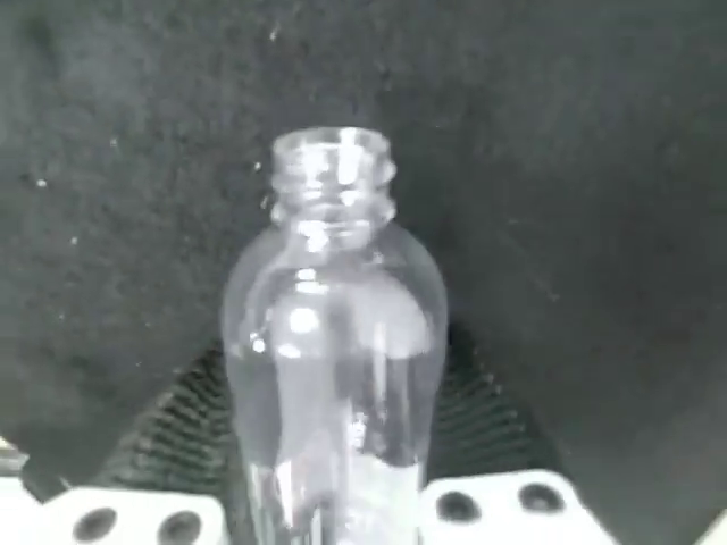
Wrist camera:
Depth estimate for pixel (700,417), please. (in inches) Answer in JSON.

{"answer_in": 5.3}

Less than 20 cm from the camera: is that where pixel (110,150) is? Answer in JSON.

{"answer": true}

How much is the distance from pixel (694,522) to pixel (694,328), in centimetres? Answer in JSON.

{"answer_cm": 7.1}

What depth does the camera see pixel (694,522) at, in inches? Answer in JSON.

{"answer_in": 6.0}

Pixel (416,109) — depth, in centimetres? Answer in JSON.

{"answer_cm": 10.1}

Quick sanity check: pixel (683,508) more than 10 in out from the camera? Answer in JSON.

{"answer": false}

